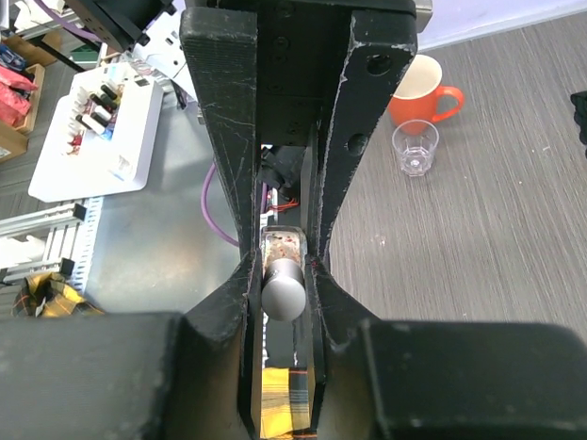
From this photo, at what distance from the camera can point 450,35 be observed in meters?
0.68

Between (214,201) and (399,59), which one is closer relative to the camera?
(399,59)

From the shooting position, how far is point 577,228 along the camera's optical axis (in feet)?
1.57

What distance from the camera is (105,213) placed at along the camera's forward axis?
0.74 metres

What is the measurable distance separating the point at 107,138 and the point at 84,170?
0.08 meters

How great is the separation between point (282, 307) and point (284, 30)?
0.296 feet

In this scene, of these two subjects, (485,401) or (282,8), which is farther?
(282,8)

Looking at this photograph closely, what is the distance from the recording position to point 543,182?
1.681 ft

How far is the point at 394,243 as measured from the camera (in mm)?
544

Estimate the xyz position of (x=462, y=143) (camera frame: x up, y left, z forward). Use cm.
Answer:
(11.9, -26.3, 57.1)

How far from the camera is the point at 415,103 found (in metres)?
0.52

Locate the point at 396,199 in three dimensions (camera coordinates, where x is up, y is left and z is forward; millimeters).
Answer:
(32, -158, 569)

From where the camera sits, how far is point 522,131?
0.55 metres

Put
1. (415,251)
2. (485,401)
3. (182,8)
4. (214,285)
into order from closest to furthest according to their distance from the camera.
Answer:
(485,401), (182,8), (415,251), (214,285)

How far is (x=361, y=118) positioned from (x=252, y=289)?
7.2cm

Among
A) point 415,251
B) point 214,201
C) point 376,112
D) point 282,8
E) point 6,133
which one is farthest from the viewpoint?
point 6,133

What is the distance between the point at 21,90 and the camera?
92.02 inches

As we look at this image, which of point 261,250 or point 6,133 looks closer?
point 261,250

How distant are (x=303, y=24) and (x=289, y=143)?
0.277 feet

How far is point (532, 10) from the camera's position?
2.144 ft

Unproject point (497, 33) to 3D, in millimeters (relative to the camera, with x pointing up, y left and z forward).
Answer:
(325, -354, 632)

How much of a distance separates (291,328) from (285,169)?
0.23 metres
